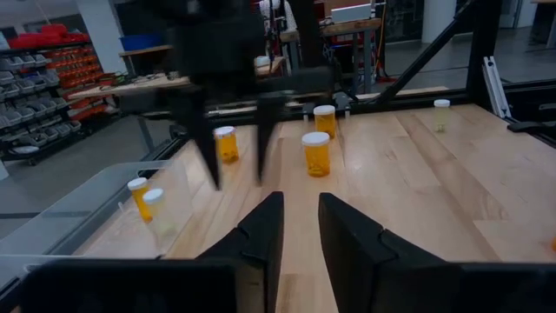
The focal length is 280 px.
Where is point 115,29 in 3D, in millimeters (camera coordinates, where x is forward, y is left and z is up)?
(3815, 2249, 1774)

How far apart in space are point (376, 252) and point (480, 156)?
20.23 inches

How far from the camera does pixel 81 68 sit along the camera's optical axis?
12.310 feet

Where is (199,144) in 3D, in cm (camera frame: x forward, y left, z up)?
(24.6, 7.0, 1.3)

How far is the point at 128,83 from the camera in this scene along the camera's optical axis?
2.507 m

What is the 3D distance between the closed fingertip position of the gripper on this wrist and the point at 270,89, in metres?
0.156

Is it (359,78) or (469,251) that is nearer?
(469,251)

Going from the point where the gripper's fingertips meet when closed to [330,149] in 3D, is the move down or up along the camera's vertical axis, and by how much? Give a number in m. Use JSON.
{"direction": "up", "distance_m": 0.040}

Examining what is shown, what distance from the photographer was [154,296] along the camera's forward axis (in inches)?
1.39

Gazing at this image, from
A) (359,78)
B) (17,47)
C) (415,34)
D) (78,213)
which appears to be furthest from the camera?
(415,34)

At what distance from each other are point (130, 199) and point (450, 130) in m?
0.628

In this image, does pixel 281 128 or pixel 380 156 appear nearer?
pixel 380 156

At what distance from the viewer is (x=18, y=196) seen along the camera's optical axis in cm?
256.0

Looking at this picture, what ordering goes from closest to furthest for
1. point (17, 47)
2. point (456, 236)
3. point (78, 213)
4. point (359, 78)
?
point (456, 236)
point (78, 213)
point (359, 78)
point (17, 47)

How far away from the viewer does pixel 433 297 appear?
0.041 metres

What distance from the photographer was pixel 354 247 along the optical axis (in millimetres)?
69

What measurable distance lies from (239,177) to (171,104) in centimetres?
28.3

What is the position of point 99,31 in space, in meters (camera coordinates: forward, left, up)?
(3.847, 2.497, 1.766)

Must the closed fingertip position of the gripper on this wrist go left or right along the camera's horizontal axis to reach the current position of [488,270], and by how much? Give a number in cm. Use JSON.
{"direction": "right", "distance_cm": 1.6}

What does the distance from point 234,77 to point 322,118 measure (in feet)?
1.256

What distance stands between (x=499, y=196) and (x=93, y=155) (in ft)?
12.377

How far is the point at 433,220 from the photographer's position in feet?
1.140

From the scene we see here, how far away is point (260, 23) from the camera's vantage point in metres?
0.182

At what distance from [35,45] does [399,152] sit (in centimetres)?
444.8

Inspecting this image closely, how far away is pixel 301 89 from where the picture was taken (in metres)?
0.233

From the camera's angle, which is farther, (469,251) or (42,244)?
(42,244)

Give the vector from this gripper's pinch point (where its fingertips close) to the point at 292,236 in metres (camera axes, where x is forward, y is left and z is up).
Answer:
(0.248, -0.005, -0.078)
